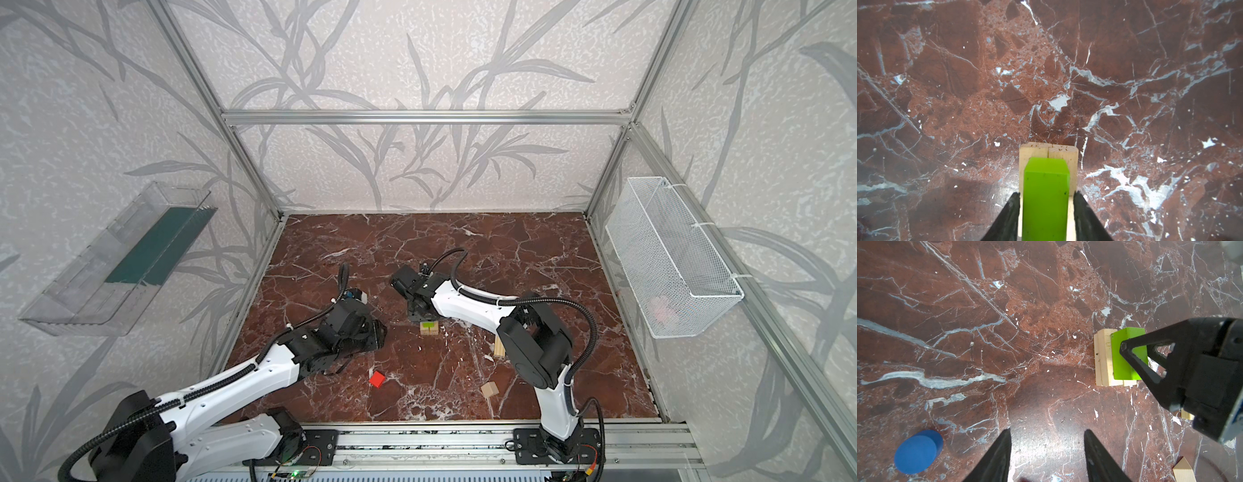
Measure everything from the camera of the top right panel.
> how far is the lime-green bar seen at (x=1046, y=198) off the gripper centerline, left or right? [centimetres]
right by 0.2
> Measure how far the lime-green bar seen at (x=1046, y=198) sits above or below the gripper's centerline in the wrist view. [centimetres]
up by 0.7
